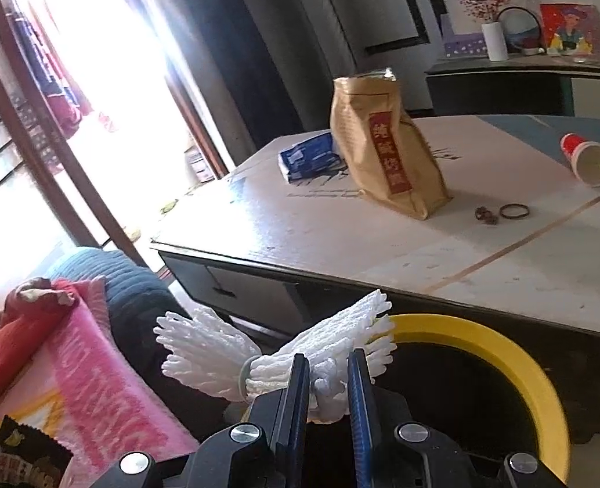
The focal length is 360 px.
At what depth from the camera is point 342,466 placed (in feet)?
1.178

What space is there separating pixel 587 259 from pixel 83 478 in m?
0.633

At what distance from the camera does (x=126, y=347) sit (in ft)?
2.231

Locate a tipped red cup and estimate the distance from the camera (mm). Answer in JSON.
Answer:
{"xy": [584, 156], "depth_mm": 445}

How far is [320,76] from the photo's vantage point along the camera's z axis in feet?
6.446

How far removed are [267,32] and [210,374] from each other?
2.068 m

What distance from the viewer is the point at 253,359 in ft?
0.534

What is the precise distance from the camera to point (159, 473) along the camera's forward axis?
0.062 metres

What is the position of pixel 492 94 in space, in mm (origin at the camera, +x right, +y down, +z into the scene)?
(849, -703, 1354)

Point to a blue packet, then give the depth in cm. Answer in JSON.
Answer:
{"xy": [309, 159], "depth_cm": 92.7}

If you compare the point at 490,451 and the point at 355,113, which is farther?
the point at 355,113

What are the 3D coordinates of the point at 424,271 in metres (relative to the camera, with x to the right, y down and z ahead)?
(0.174, 0.036, 0.481)

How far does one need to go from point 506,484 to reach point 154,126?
2789 millimetres

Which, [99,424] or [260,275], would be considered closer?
[99,424]

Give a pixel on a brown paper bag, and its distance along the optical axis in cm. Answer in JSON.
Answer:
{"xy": [385, 161], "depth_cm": 55.1}

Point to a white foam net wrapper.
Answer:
(231, 359)

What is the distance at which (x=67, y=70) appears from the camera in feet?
5.677

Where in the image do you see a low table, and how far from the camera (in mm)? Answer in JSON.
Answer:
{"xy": [498, 259], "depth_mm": 434}

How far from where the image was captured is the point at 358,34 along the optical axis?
1894 millimetres

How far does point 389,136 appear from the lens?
1.702 feet

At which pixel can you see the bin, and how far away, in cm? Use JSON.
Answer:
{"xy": [548, 394], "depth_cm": 19.4}

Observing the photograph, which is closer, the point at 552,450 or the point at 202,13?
the point at 552,450

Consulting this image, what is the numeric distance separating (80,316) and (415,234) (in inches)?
22.94
